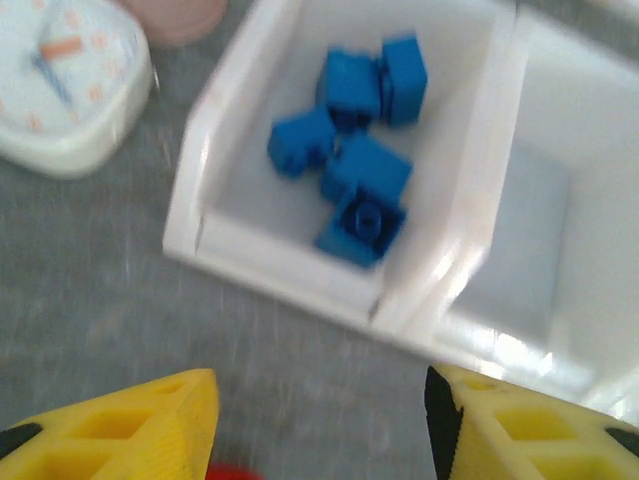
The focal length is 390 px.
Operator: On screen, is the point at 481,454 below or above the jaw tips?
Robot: Below.
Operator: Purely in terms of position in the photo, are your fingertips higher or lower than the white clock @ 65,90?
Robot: Lower.
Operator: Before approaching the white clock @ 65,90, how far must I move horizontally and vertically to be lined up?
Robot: Left by 4.9 inches, then up by 2.2 inches.
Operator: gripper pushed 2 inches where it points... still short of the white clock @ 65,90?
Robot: Yes.
